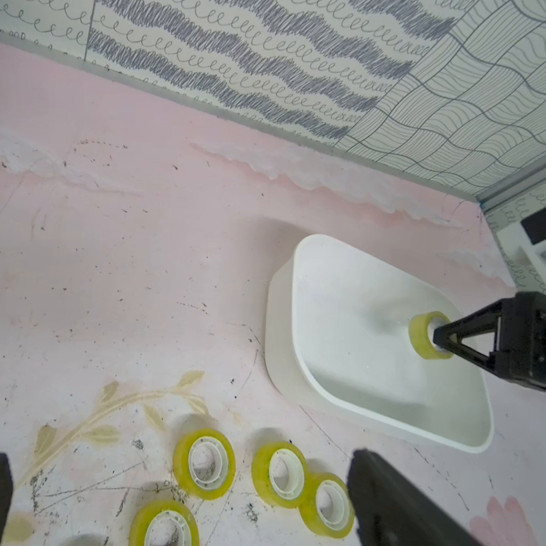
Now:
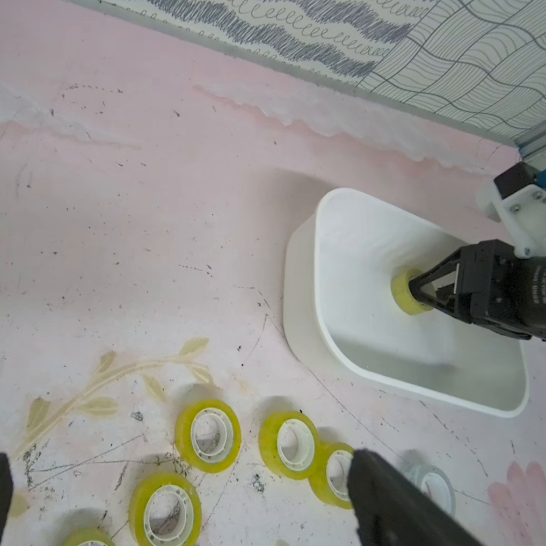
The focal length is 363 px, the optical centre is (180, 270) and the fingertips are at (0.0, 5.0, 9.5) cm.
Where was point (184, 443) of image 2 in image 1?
[182, 470]
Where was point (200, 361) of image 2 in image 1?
[196, 392]
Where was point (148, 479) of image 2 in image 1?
[148, 506]
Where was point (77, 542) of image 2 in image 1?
out of view
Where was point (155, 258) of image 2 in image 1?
[156, 295]
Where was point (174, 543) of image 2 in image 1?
out of view
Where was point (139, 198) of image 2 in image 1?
[141, 241]
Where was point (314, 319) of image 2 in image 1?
[293, 354]
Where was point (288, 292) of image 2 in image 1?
[269, 328]
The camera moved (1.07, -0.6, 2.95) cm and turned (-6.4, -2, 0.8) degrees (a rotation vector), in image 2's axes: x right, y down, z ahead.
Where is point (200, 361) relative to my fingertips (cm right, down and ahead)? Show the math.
In image 1: (196, 392)
Lens distortion: small, but non-square pixels can throw off triangulation
Depth ≈ 30.5 cm
Right of the camera ≈ 1.7 cm
Down from the camera ≈ 7.2 cm
Offset = (right, down, depth) − fingertips = (1.7, 7.2, 30.5) − (0.0, 5.0, 9.5) = (1.7, 2.2, 21.0) cm
Between the fingers? no
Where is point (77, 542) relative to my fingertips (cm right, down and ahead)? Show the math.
In image 1: out of view, so can't triangulate
Depth ≈ 22.4 cm
Right of the camera ≈ -6.4 cm
Down from the camera ≈ 15.8 cm
Offset = (right, down, depth) − fingertips = (-6.4, 15.8, 22.4) − (0.0, 5.0, 9.5) = (-6.4, 10.8, 12.9) cm
Between the fingers? no
